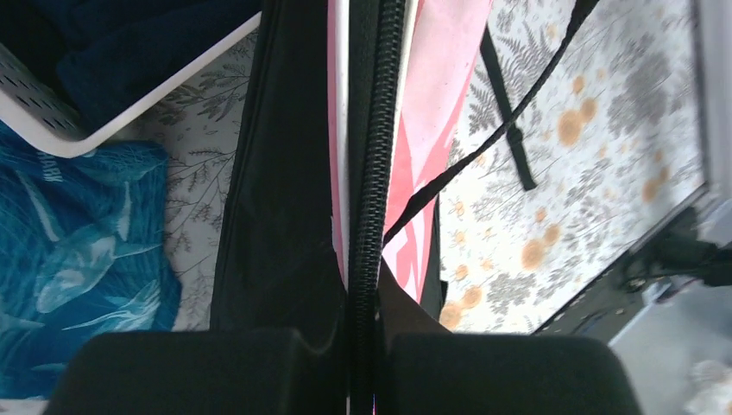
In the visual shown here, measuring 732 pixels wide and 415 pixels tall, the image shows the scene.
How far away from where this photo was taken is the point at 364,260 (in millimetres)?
87

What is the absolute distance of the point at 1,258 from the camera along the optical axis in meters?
0.221

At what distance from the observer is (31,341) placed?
0.811 ft

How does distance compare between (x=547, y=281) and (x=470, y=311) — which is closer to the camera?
(x=470, y=311)

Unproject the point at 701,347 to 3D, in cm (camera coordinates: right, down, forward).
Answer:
(67.6, 27.4, 74.5)

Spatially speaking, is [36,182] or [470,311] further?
[470,311]

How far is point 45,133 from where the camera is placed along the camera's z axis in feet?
0.627

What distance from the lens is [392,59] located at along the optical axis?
0.073 m

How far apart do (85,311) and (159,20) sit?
0.669 ft

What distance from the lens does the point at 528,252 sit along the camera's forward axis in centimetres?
48.6

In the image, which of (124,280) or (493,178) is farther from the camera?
(493,178)

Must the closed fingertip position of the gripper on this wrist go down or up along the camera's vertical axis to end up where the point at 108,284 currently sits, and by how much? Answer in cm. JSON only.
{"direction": "down", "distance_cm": 3.3}

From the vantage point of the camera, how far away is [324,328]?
75 mm

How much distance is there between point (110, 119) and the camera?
205 mm

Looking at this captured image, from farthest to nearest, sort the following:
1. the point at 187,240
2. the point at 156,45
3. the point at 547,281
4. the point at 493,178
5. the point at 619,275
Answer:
the point at 619,275 > the point at 547,281 > the point at 493,178 > the point at 187,240 > the point at 156,45

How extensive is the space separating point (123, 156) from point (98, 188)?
28 mm

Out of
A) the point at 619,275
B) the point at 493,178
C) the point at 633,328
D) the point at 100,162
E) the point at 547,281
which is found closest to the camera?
the point at 100,162

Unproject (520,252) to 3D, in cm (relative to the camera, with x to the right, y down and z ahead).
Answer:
(19.7, 5.2, 47.9)

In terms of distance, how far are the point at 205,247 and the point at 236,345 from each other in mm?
309

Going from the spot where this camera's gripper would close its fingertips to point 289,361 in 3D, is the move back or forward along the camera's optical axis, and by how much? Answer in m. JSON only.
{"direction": "back", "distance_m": 0.116}

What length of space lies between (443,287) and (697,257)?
42.7cm

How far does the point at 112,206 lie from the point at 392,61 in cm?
27.8

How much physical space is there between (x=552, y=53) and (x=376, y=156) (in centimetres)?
46.7

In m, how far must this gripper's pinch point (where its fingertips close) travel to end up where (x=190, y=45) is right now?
0.177

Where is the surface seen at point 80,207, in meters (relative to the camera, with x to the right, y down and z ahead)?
(-0.200, -0.003, 0.255)

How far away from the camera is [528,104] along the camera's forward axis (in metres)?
0.440

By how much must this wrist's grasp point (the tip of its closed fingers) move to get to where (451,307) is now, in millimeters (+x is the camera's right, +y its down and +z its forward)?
(102, 96, 295)
